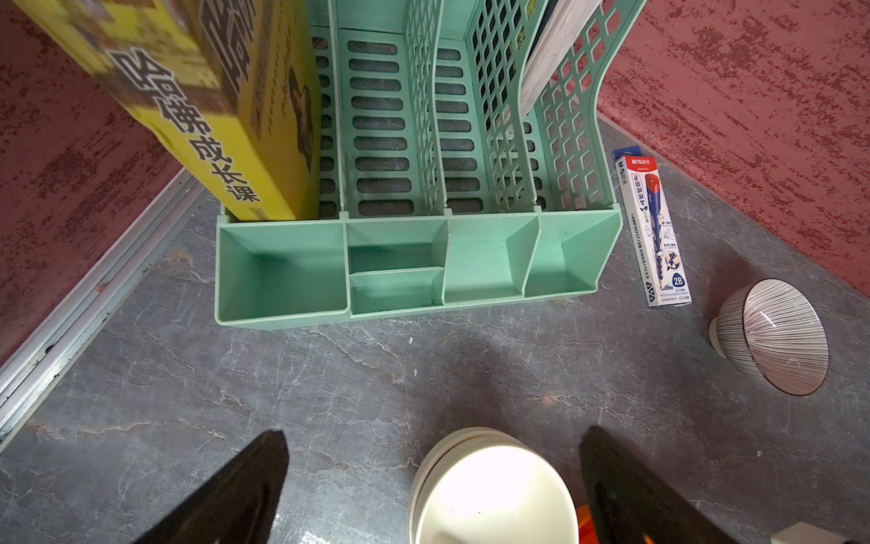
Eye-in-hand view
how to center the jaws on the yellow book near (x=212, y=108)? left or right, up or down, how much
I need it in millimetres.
85 mm to the left and 87 mm up
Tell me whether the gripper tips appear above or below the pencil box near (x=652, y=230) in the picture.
Below
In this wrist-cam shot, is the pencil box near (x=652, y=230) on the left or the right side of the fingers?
Right
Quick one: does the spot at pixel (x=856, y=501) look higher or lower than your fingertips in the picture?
Lower
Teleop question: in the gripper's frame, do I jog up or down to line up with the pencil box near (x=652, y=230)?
Down
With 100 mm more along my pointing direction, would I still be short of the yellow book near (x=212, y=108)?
No
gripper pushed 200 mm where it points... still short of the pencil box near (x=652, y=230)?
Yes
